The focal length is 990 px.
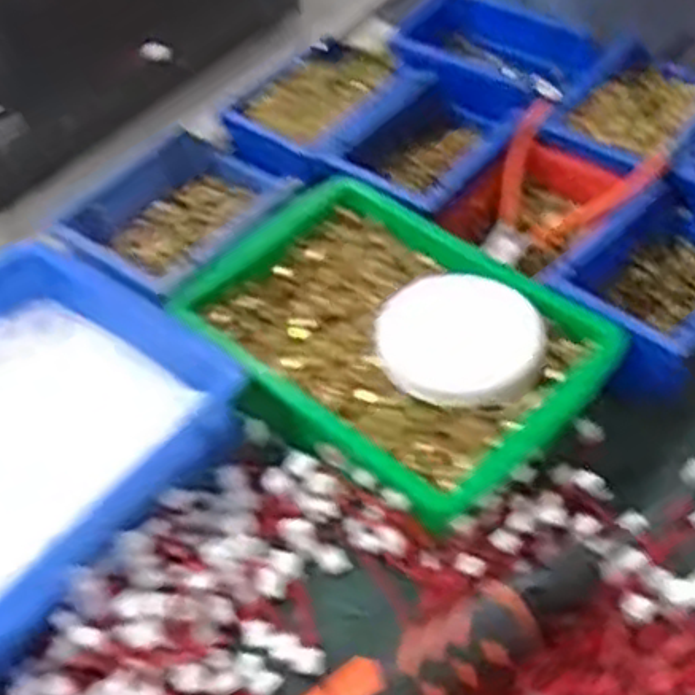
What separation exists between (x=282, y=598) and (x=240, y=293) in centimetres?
21.1

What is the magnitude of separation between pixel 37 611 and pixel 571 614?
0.288 meters

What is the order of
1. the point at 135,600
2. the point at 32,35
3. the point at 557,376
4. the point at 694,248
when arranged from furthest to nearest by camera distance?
the point at 32,35, the point at 694,248, the point at 557,376, the point at 135,600

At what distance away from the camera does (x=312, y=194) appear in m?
0.713

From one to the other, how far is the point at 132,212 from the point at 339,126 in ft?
0.573

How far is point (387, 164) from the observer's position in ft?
2.612

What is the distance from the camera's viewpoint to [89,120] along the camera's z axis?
985 millimetres

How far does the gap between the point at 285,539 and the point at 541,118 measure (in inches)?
14.94

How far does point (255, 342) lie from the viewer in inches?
25.85

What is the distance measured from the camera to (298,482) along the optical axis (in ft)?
2.025

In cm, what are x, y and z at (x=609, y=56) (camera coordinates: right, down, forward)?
(20.9, -23.2, 82.3)

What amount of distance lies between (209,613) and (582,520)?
8.76 inches

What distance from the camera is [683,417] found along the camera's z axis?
2.222 ft

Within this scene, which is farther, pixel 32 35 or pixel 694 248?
pixel 32 35

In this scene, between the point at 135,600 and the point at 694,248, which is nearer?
the point at 135,600

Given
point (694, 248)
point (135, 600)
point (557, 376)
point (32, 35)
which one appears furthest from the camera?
point (32, 35)

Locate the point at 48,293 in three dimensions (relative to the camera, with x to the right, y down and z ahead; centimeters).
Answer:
(-20.0, -3.5, 65.3)

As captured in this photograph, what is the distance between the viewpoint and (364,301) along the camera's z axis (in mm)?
679

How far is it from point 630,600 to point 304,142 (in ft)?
1.381

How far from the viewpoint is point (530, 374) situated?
603mm

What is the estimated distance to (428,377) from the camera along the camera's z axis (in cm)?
60.8

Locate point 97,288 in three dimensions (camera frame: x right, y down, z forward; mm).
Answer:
(-166, -38, 649)
